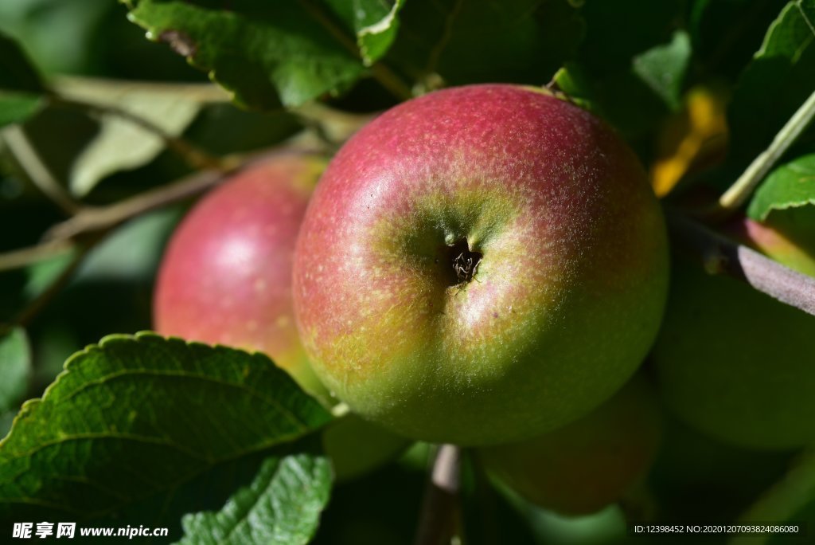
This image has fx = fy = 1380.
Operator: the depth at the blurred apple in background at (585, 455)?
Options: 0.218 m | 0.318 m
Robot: 0.318 m
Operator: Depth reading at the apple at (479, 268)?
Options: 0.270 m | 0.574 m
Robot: 0.270 m
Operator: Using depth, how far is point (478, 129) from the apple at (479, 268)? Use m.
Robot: 0.027 m
